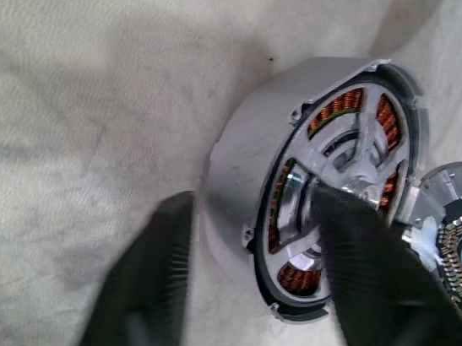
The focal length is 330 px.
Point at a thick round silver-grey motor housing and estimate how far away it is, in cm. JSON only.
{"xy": [341, 122], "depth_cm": 11.2}
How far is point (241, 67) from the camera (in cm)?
11.8
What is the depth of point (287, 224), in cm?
10.8
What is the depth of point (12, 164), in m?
0.085
